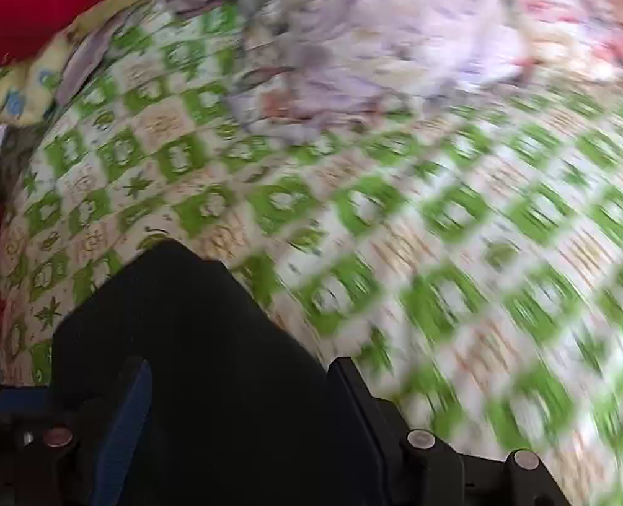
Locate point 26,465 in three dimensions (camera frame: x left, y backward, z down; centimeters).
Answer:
(5.4, -5.1, 4.3)

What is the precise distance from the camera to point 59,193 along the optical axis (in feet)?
0.94

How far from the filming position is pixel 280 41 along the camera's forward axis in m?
0.30

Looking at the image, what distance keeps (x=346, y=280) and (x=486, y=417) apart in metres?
0.10

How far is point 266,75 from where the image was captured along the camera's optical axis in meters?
0.31

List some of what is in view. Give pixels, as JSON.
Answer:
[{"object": "pants", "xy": [216, 384]}]

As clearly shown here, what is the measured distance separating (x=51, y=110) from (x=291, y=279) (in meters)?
0.34

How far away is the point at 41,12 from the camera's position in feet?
0.57

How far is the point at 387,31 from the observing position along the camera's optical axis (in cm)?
26.6

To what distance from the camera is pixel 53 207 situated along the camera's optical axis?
0.28 metres

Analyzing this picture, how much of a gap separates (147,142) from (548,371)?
1.087ft

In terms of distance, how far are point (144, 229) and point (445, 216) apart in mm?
206

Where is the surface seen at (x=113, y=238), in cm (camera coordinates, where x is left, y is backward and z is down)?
(14.6, -25.7, -1.2)

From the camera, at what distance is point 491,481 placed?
6.9 cm

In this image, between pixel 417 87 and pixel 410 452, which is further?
pixel 417 87

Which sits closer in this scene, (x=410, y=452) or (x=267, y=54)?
(x=410, y=452)

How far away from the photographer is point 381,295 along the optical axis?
203mm

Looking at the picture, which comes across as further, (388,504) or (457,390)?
(457,390)
